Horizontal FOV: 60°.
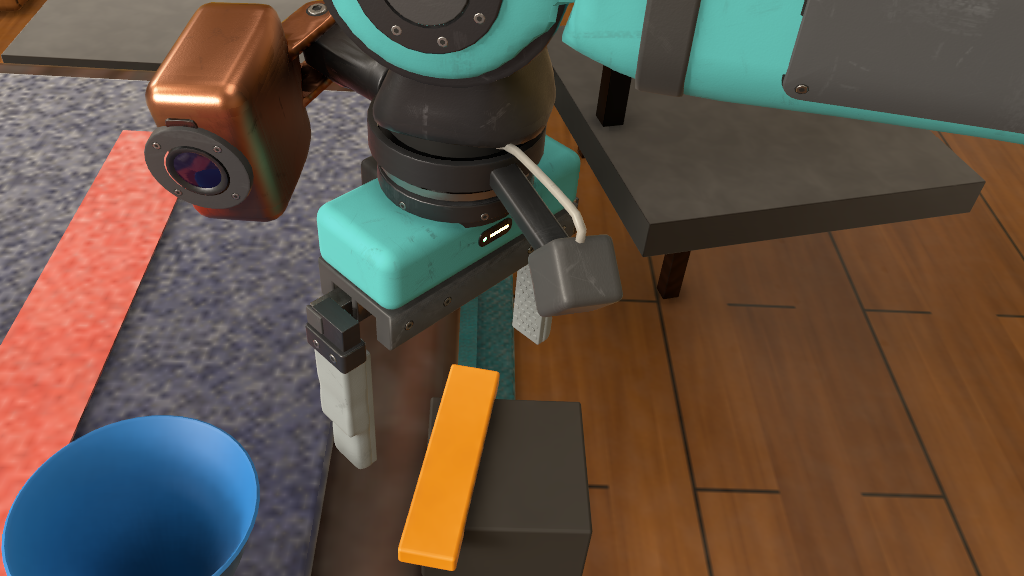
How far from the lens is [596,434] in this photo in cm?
151.3

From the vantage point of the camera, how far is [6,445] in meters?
0.521

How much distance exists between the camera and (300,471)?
20.71 inches

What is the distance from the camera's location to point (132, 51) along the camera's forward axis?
4.749 ft

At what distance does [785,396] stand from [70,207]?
4.162 feet

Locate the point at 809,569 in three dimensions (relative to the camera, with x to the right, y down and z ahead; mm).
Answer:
(453, 429, 1349)

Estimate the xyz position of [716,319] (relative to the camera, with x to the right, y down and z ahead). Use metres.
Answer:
(0.402, 0.062, 1.743)

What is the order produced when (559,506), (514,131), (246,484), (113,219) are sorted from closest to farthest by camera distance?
1. (514,131)
2. (246,484)
3. (559,506)
4. (113,219)

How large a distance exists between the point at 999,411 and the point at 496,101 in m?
1.612

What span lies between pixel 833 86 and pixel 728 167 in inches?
42.40

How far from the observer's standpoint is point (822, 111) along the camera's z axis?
0.932 ft

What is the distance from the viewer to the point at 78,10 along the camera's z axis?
1.538m

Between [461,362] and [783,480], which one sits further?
[461,362]

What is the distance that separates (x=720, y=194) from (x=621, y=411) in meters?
0.467

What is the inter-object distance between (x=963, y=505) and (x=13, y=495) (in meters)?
1.421

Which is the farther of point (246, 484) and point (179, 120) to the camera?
point (246, 484)

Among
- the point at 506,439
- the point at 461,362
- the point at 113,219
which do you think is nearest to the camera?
the point at 506,439

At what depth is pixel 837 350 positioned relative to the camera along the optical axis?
1.702m

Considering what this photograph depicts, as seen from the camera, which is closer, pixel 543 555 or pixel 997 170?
pixel 543 555

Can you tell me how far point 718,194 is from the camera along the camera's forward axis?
1.263 meters

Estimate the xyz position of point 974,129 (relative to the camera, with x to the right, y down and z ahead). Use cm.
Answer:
(14.3, -4.9, 27.5)

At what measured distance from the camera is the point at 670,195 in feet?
4.113

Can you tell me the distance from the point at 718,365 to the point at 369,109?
1.397m
